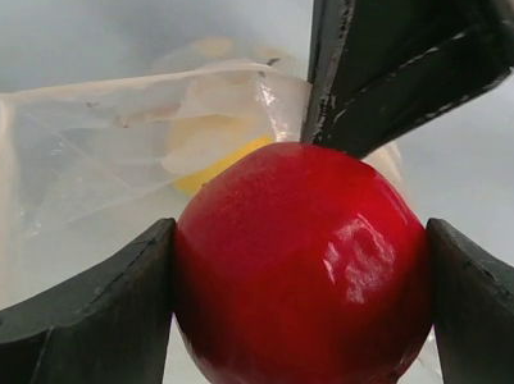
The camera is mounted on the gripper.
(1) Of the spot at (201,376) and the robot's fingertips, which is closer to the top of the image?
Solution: the robot's fingertips
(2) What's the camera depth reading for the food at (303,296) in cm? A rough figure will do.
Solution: 11
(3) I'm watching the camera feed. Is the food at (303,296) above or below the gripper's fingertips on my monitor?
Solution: below
